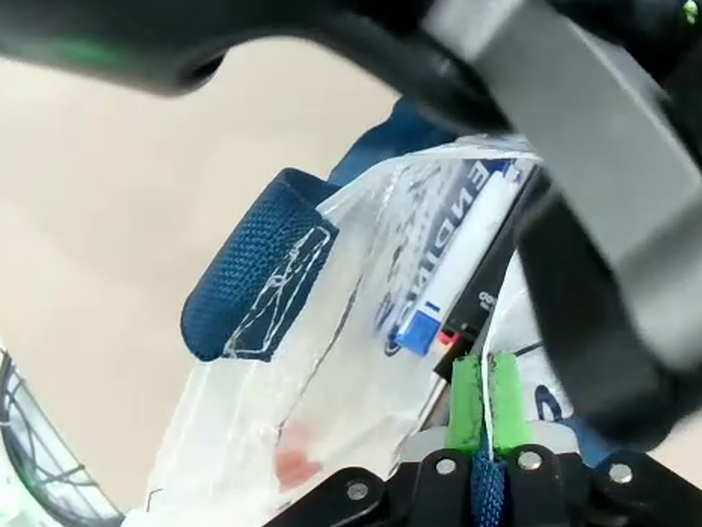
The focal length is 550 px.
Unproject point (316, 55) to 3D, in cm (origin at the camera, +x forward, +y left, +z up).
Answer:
(35.9, 2.5, 14.3)

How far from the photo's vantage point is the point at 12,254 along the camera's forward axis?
356mm

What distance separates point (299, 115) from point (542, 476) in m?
0.307

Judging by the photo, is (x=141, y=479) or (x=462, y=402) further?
(x=141, y=479)

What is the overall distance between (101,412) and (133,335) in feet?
0.206

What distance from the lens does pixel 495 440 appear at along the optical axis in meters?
0.112

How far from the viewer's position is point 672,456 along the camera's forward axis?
355mm

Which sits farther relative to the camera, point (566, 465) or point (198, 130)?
point (198, 130)

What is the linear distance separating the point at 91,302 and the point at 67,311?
2.2cm

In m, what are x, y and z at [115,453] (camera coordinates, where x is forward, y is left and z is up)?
(0.351, 0.170, -0.134)

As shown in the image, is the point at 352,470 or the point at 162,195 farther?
the point at 162,195

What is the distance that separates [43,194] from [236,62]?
17.0cm

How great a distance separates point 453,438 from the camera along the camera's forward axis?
0.116 meters

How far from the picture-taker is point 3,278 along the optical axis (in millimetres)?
356

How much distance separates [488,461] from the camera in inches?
4.23

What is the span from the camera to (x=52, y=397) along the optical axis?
35.4cm

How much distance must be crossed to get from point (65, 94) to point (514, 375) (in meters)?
0.376

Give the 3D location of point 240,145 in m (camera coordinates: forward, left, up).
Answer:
(0.357, 0.074, 0.079)

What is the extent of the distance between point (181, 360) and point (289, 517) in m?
0.281

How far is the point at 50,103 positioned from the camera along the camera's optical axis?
1.178ft

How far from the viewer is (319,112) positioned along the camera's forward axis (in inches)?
14.07
